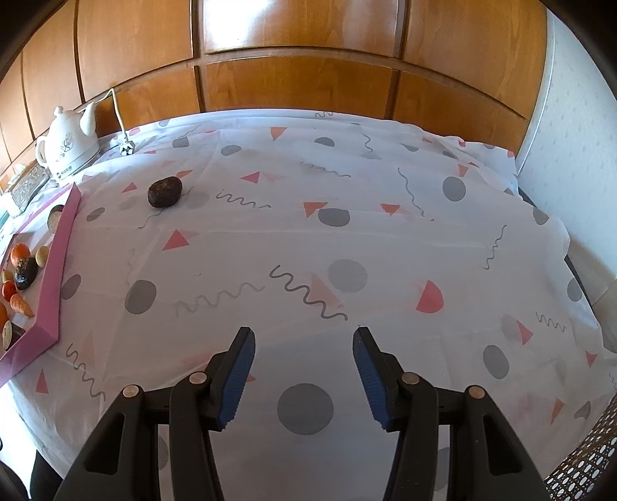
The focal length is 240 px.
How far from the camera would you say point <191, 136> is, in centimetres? 30.2
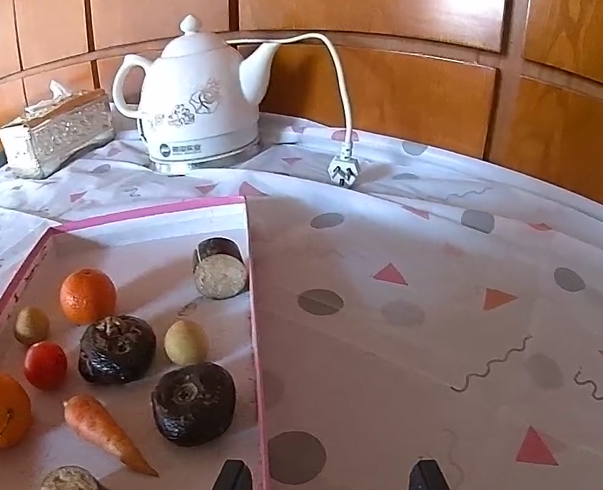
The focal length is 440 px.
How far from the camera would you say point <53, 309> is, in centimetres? 29.1
